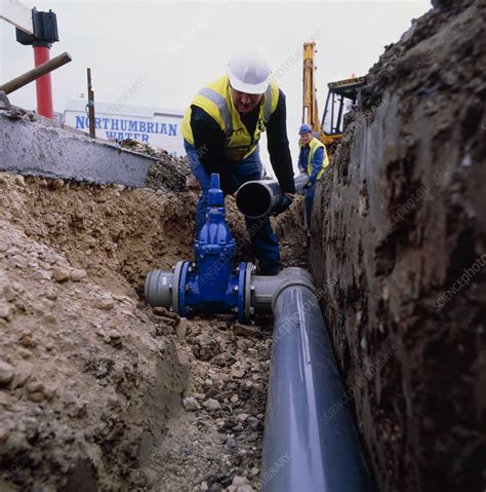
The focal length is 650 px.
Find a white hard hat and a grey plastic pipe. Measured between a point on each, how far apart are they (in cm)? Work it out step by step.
White hard hat: pixel (249, 71), depth: about 353.7 cm
Grey plastic pipe: pixel (262, 195), depth: about 373.2 cm
Offset in the image plane: about 66.0 cm
Depth offset = 373.2 - 353.7 = 19.5 cm
Distance = sqrt(offset in the image plane^2 + depth offset^2) = sqrt(66.0^2 + 19.5^2) = 68.8 cm
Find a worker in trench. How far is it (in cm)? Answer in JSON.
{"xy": [237, 142], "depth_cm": 382.4}
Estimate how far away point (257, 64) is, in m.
3.546
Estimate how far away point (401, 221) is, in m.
2.205
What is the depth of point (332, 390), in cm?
253.6
